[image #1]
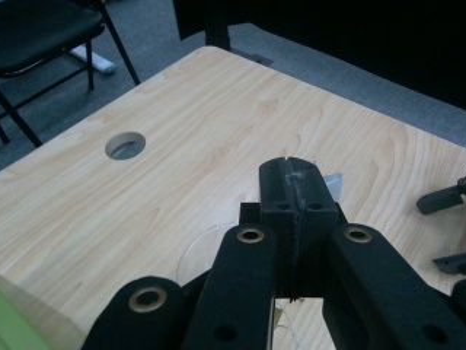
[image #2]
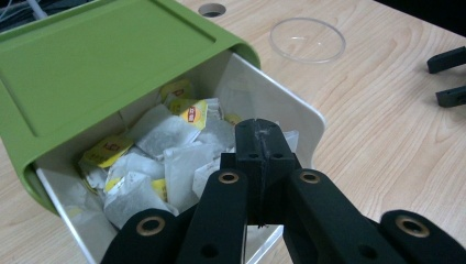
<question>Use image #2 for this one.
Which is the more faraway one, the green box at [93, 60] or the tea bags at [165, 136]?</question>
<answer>the tea bags</answer>
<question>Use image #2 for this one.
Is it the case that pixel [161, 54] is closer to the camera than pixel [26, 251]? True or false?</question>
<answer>true</answer>
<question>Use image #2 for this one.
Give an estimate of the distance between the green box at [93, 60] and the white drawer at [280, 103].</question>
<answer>125 millimetres</answer>
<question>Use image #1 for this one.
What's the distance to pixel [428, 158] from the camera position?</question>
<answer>369 millimetres</answer>
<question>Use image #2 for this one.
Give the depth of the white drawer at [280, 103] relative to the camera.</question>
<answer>158 millimetres</answer>
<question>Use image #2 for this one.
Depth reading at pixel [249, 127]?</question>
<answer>114 millimetres</answer>
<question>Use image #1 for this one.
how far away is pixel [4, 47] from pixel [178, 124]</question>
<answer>820 millimetres</answer>
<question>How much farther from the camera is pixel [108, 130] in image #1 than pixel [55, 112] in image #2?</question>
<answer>300 millimetres</answer>
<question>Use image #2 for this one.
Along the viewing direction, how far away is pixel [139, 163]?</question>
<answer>179 millimetres</answer>
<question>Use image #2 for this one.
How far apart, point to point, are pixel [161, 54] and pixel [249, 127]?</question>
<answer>83 millimetres</answer>
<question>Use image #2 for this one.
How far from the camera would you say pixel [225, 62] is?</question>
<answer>178 millimetres</answer>
